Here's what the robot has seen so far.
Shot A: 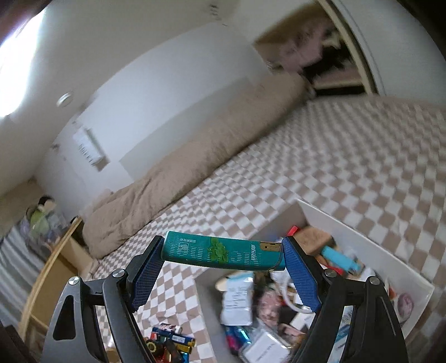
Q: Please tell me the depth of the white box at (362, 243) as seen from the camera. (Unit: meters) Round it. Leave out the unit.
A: 0.18
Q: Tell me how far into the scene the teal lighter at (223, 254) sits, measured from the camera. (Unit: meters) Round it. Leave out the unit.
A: 0.10
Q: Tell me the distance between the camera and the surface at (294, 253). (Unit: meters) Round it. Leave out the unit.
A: 0.09
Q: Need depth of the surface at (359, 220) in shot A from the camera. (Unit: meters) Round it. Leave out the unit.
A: 0.28
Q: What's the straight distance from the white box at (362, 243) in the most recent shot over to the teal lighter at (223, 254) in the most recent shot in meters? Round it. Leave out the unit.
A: 0.21
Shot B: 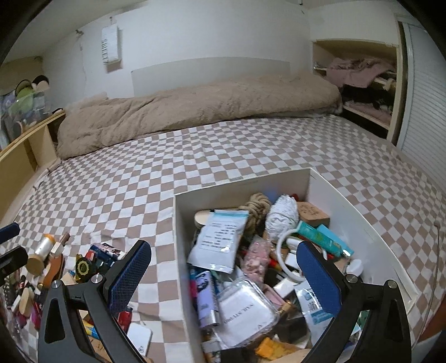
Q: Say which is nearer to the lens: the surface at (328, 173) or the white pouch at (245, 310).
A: white pouch at (245, 310)
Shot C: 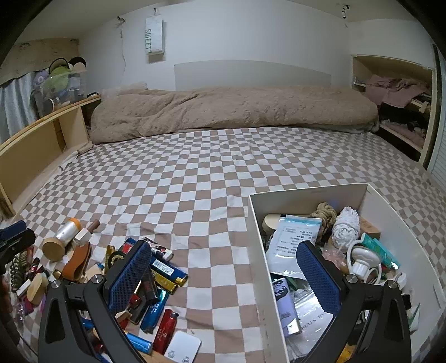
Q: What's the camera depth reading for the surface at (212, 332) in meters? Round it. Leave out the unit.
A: 0.18
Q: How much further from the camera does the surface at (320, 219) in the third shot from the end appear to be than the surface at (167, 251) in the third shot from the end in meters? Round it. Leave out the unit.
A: 0.17
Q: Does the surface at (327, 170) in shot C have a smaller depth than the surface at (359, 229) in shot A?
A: No
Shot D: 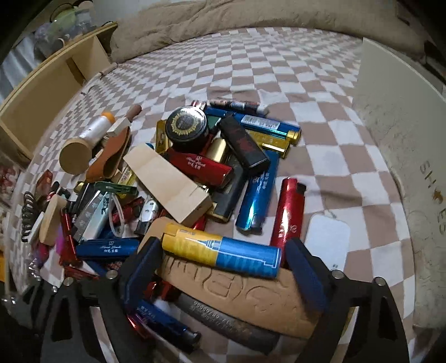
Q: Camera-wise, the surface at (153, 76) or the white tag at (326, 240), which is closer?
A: white tag at (326, 240)
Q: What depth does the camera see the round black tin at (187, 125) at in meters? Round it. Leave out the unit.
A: 0.17
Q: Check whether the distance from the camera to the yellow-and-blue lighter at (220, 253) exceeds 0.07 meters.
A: Yes
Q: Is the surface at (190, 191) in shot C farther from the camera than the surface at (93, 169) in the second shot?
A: No
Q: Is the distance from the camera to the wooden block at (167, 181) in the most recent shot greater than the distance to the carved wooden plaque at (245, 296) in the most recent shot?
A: Yes
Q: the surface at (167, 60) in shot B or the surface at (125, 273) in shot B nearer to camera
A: surface at (125, 273) in shot B
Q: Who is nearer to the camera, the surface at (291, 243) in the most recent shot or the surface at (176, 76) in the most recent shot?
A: surface at (291, 243) in the most recent shot
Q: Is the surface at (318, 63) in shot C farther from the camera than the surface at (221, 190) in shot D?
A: Yes
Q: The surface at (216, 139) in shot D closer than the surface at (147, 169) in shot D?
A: No
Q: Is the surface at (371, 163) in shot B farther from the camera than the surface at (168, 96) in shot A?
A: No
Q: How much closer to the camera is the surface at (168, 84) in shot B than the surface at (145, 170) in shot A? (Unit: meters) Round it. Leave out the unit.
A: 0.21
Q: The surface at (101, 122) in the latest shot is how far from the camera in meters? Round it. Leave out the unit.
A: 0.24
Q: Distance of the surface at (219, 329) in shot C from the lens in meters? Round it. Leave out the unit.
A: 0.18
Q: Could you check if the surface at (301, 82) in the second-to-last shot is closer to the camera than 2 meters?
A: Yes
